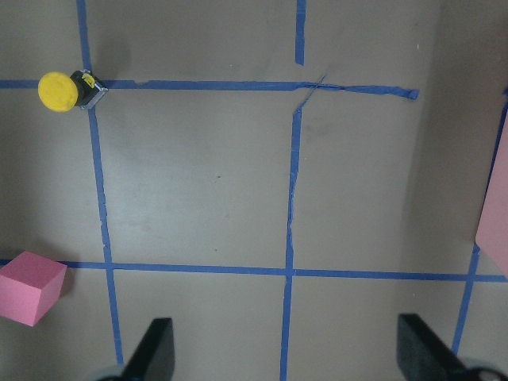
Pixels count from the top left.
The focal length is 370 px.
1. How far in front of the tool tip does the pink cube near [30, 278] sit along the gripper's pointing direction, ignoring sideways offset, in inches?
11 in
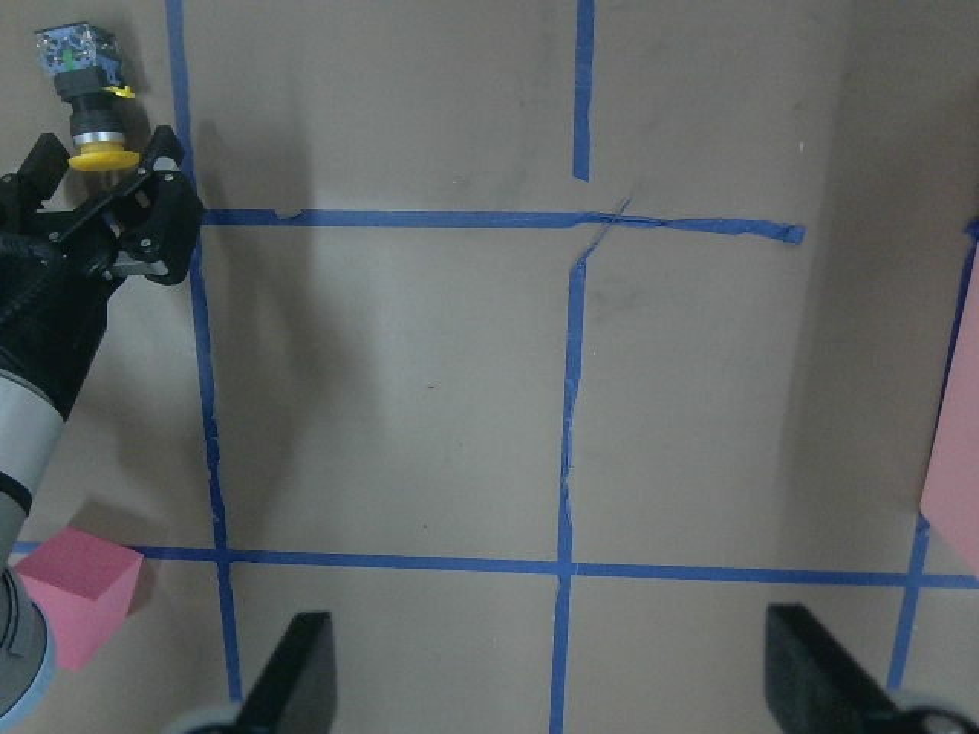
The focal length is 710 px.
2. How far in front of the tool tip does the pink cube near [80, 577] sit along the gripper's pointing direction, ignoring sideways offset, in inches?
12 in
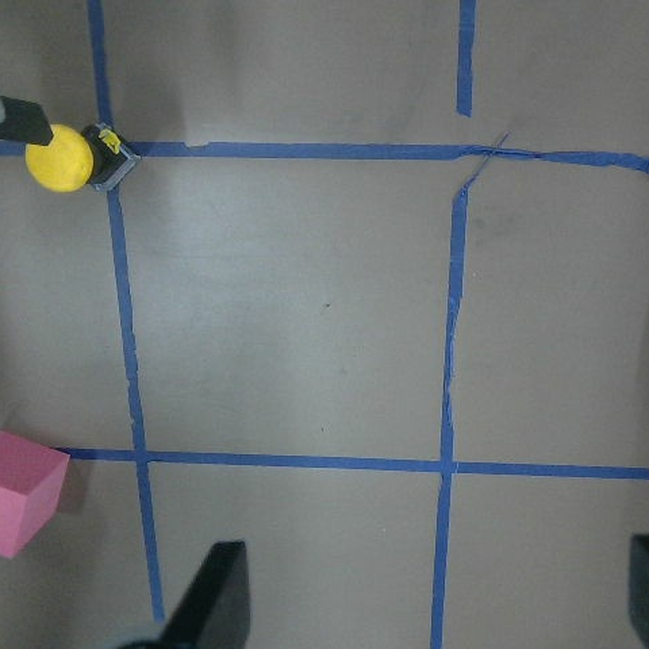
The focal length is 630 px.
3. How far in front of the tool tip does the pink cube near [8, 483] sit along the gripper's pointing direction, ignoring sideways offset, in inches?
11 in
